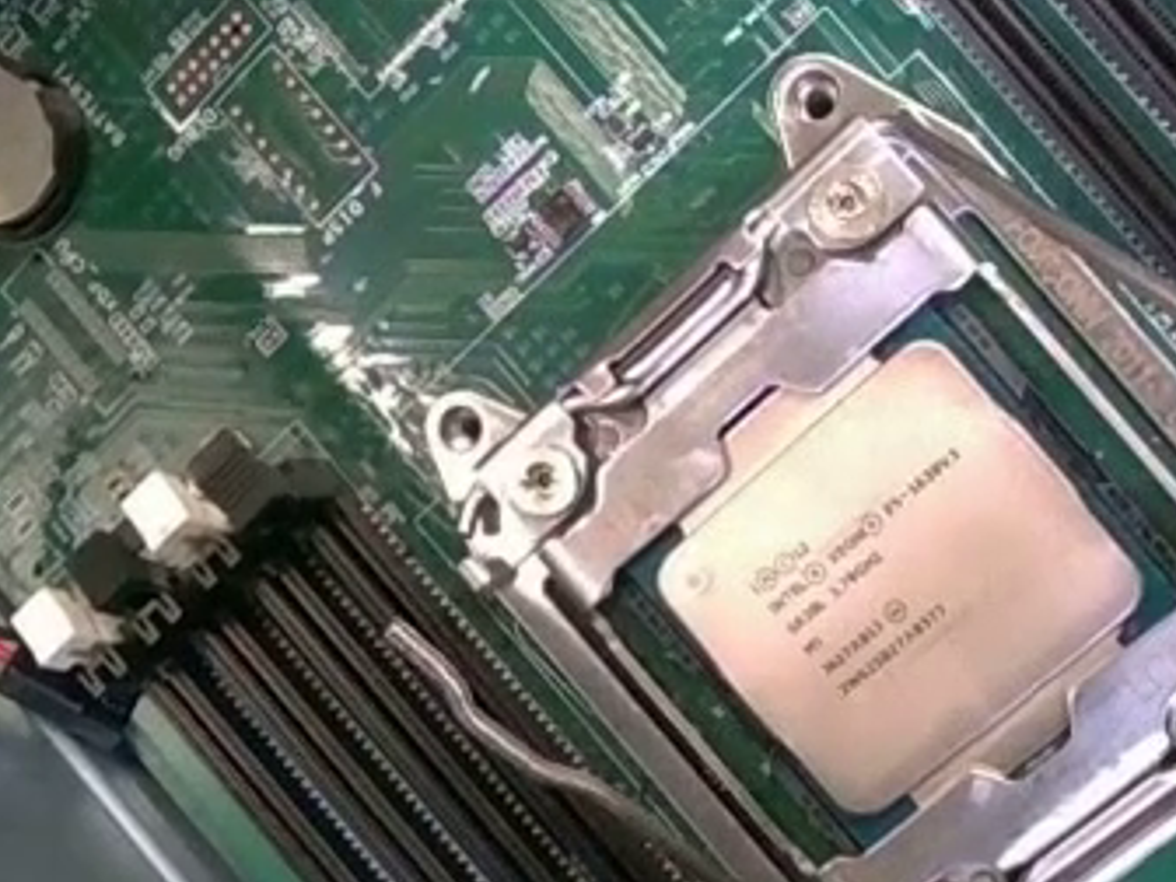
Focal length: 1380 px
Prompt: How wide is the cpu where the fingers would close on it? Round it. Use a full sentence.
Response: To fit around the cpu, the fingers should spread 4 cm.

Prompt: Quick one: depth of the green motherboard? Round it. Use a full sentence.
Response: The green motherboard appears at a camera distance of 16 cm.

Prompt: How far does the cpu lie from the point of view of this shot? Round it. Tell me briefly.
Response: The camera depth at the cpu is 15 cm.

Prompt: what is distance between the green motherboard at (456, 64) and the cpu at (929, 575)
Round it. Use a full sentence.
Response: Measured point to point, the green motherboard and the cpu are 8 cm apart.

